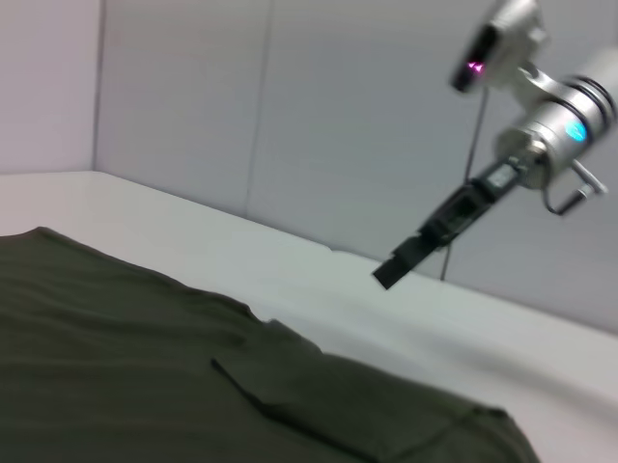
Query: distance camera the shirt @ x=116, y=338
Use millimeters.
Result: about 533 millimeters
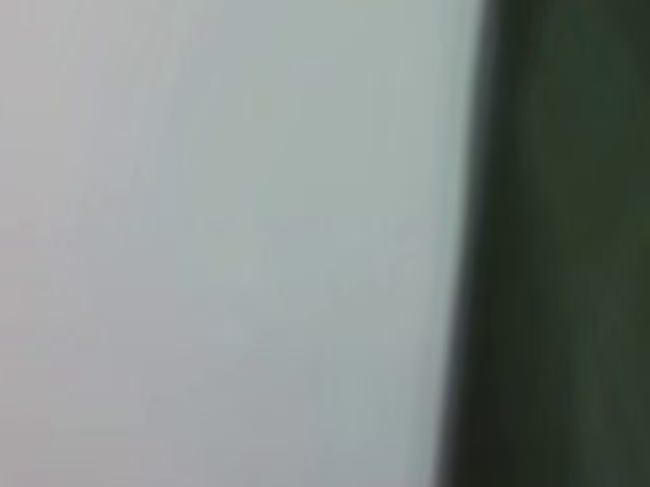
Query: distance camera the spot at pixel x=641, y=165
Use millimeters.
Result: about 280 millimeters
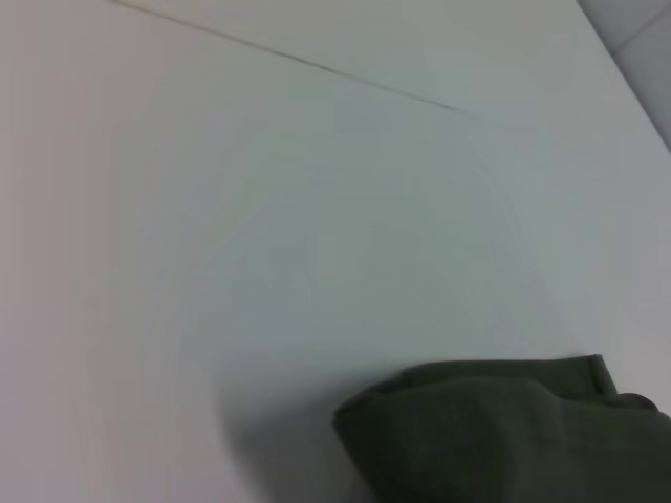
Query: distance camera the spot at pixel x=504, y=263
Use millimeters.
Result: about 374 millimeters
